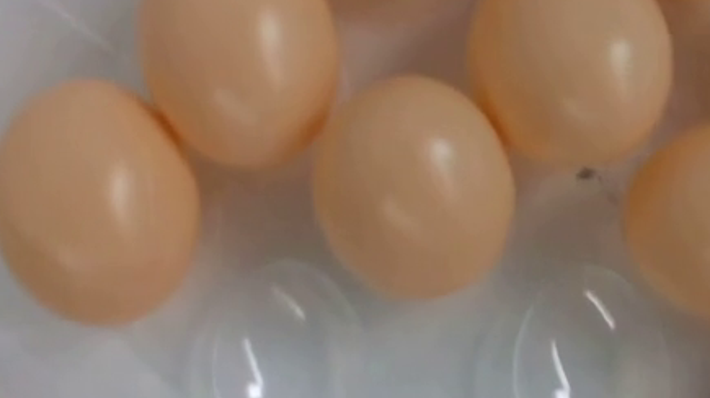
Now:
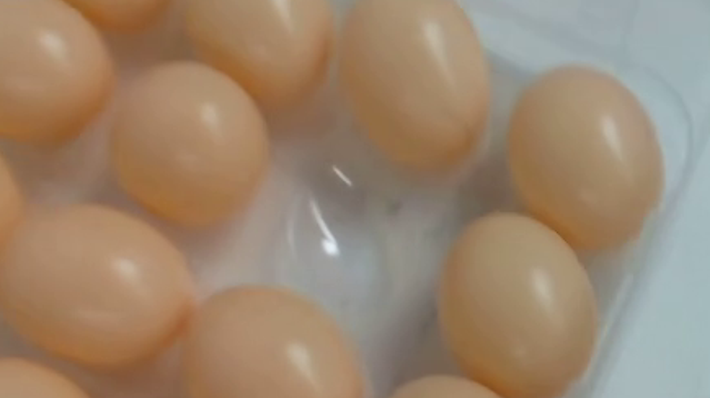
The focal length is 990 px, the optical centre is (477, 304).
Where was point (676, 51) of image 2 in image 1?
out of view
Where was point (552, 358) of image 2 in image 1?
out of view
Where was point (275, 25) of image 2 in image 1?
out of view
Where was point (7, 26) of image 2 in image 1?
out of view
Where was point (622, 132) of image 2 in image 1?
out of view
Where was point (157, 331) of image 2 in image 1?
out of view
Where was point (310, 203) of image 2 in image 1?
out of view
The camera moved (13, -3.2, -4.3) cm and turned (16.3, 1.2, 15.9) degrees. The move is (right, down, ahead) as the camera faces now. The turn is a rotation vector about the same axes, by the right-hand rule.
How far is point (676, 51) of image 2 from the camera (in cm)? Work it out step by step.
Match in image 1: out of view, so can't triangulate
Depth ≈ 33.2 cm
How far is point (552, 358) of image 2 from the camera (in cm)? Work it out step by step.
Match in image 1: out of view, so can't triangulate
Depth ≈ 26.6 cm
